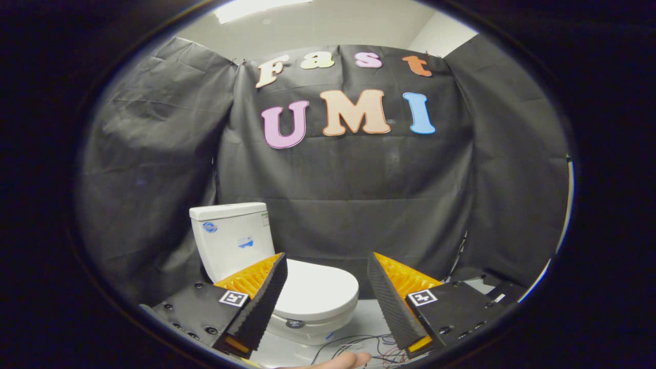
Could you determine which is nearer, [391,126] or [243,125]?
[391,126]

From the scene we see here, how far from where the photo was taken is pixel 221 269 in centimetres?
43.2

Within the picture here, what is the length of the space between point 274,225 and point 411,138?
88.0 cm

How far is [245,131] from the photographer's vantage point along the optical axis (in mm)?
873

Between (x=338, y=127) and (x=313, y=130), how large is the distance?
0.413 ft

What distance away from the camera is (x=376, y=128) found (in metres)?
0.737

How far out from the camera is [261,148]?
863 mm

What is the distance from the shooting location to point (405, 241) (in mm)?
753

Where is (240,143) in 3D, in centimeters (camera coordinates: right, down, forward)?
(-56.1, -33.4, 88.2)

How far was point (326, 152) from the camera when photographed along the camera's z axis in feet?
2.625

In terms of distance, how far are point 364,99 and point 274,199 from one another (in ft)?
2.508

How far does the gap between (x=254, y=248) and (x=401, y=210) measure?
0.694 m

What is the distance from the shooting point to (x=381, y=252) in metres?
0.766

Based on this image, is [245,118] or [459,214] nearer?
[459,214]

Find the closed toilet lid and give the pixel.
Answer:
(318, 289)

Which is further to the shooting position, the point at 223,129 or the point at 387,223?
the point at 223,129

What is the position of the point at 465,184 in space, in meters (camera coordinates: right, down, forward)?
(0.738, -0.041, 0.719)

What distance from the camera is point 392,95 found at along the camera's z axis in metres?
0.712
